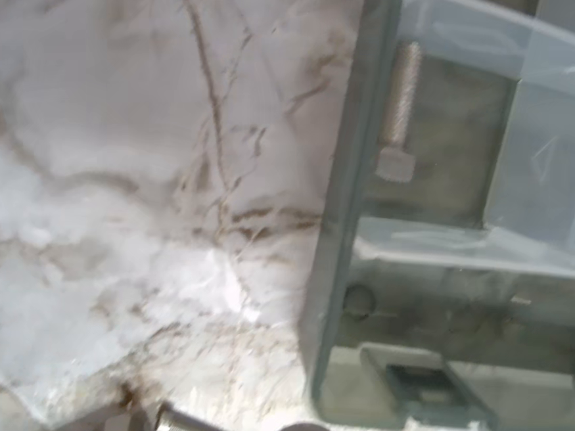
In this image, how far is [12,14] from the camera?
16.3cm

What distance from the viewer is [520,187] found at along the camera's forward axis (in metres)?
0.171

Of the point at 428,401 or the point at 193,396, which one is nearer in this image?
the point at 428,401

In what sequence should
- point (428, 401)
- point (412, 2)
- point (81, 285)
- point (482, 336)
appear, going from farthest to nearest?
point (482, 336) > point (81, 285) > point (428, 401) > point (412, 2)

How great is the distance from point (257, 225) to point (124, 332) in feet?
0.222

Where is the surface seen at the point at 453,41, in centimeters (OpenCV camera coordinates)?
(6.0, -5.9, 15.9)

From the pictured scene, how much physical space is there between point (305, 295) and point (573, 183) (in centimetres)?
10.9

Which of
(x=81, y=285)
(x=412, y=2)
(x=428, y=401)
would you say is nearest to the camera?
(x=412, y=2)

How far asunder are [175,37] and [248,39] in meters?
0.027

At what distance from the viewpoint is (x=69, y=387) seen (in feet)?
0.610

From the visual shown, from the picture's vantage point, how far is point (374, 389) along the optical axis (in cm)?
16.4

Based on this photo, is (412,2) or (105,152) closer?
(412,2)

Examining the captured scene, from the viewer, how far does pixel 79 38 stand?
0.166 metres

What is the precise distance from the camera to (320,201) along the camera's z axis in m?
0.188

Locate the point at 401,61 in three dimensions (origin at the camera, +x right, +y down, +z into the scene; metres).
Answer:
(0.044, -0.055, 0.170)

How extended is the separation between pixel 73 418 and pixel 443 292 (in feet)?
0.549

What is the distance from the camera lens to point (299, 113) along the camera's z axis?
7.12 inches

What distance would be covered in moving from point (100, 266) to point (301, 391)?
9.9 cm

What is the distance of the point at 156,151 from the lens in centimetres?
17.6

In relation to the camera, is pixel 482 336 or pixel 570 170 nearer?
pixel 570 170

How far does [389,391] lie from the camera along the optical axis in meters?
0.162

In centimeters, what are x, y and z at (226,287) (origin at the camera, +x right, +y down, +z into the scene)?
(-2.5, 2.9, 18.8)

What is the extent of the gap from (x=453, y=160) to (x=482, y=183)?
0.018 metres
